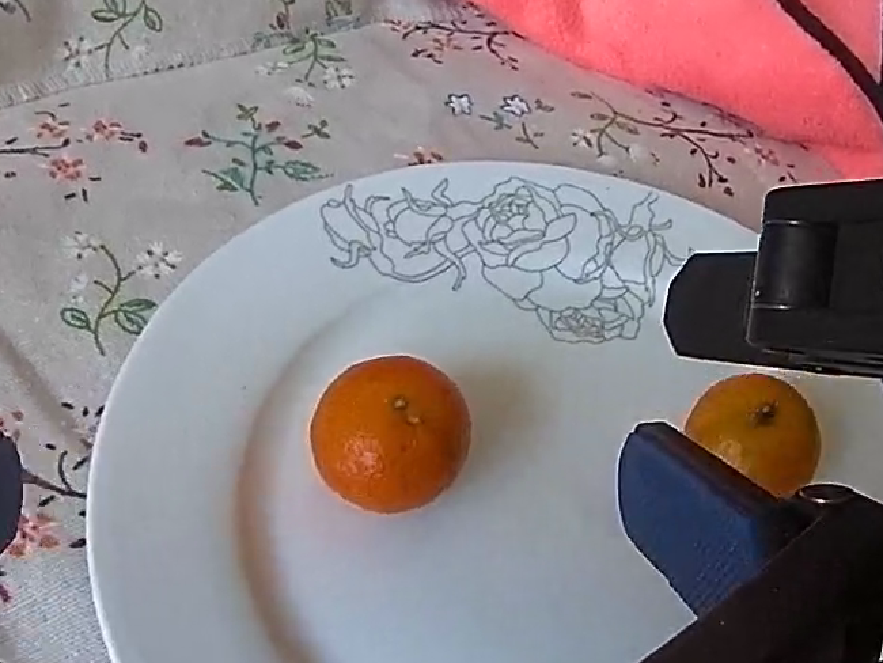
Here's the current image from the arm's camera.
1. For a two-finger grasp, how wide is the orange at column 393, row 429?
1.3 inches
